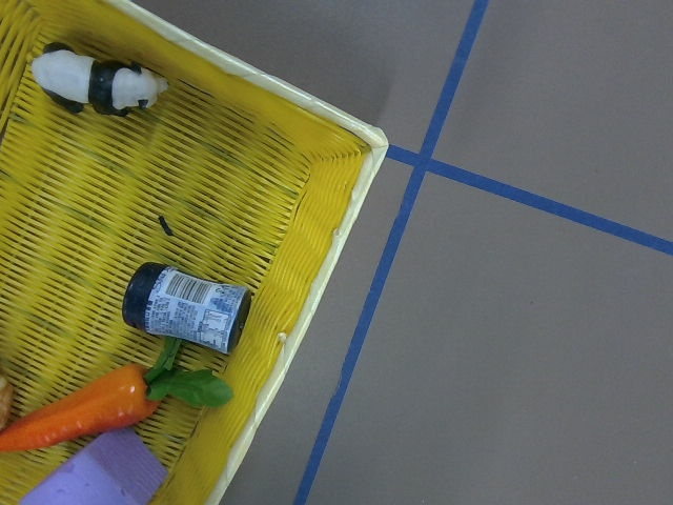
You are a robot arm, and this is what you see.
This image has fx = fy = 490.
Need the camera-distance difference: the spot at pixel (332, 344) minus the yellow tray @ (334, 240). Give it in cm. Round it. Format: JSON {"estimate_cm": 9}
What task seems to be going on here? It looks like a robot or gripper may be picking up or placing assorted items in a basket, though no object is being held in view.
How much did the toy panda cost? I can't tell what the toy panda cost from a photo.
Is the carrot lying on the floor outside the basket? No, the carrot is inside the basket.
